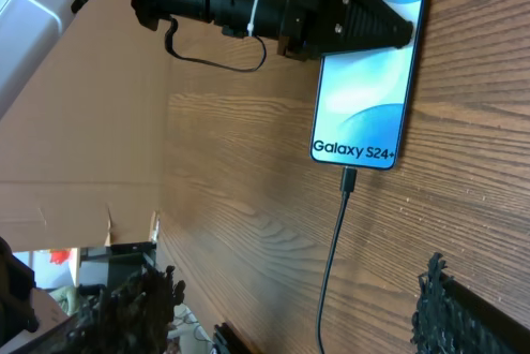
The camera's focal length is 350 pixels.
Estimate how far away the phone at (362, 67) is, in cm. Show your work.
Actual size ~ 7.7 cm
Endpoints: (322, 61), (412, 76)
Size in the image = sqrt((412 - 322)**2 + (76 - 61)**2) = 91 px
Depth = focal length * actual size / size in the image = 350 * 7.7 / 91 = 29.6 cm
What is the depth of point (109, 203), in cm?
81.3
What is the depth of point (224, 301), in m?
0.576
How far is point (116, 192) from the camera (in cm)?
81.9
